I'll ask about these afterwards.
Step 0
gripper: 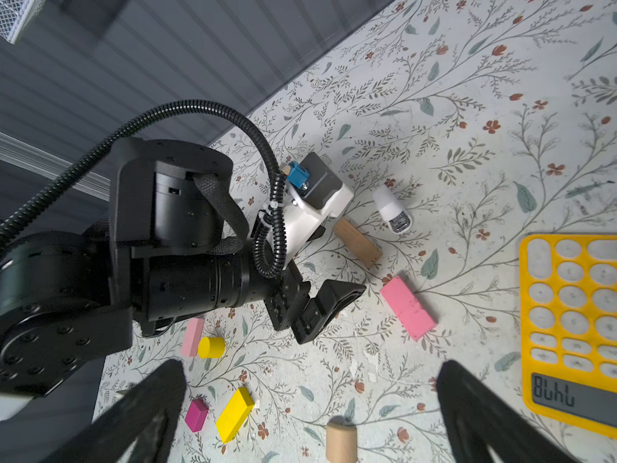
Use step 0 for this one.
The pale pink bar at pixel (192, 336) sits 0.471 meters from the camera.
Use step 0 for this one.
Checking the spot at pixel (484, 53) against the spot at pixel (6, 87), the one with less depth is the spot at pixel (484, 53).
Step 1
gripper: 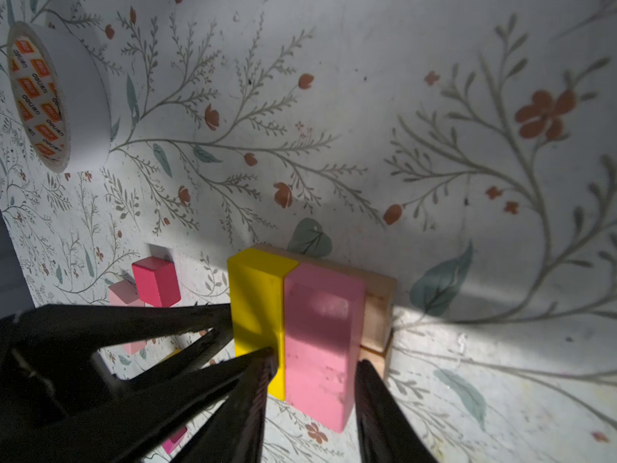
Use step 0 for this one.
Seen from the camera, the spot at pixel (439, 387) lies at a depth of 0.094 meters.
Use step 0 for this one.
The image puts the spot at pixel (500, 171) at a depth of 0.279 meters.
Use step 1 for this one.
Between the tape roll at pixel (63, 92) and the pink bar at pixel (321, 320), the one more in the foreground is the pink bar.
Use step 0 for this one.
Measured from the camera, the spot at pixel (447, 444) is 0.239 meters away.
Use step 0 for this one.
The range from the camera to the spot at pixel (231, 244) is 0.227 meters.
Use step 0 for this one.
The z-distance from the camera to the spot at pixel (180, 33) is 0.502 meters.
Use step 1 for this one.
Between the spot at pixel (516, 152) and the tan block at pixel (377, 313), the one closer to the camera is the spot at pixel (516, 152).
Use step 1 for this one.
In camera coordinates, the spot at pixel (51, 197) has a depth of 0.285 meters.
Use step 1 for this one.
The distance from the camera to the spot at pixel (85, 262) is 0.282 meters.
